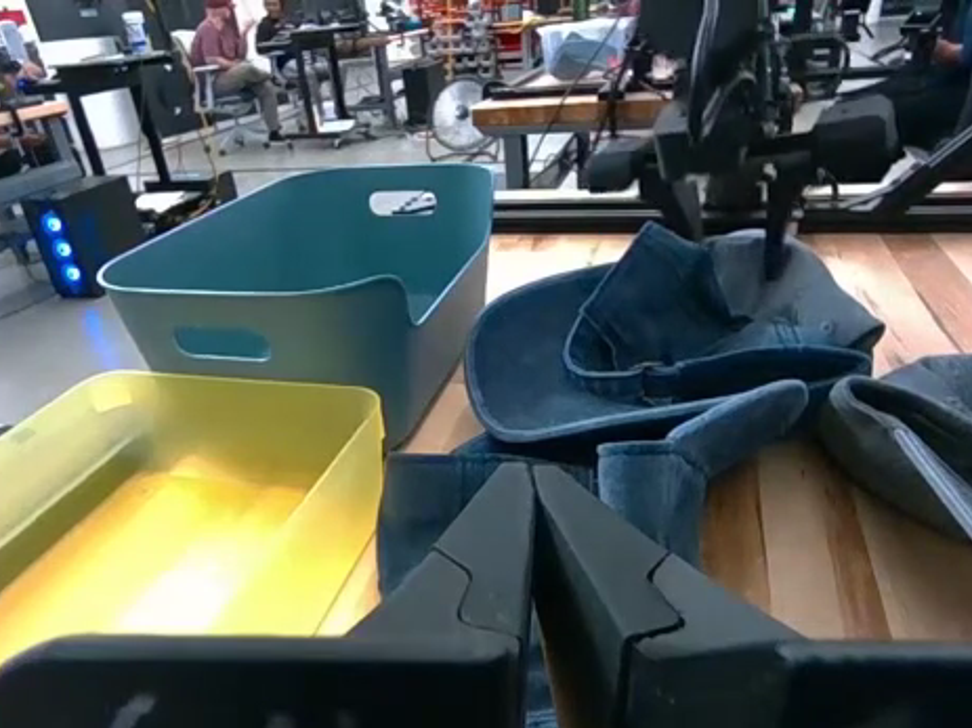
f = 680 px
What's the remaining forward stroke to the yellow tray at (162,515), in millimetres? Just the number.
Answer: 240
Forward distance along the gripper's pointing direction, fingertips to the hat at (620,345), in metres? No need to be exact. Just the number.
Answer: 0.32
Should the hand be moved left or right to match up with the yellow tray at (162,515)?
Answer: left
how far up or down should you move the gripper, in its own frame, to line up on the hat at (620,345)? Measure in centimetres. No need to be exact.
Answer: down by 7
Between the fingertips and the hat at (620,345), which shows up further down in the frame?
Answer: the fingertips
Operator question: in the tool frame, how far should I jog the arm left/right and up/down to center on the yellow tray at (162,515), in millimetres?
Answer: left by 190, down by 147
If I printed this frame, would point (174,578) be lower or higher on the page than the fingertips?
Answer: lower
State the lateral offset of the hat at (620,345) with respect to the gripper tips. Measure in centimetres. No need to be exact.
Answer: right by 8
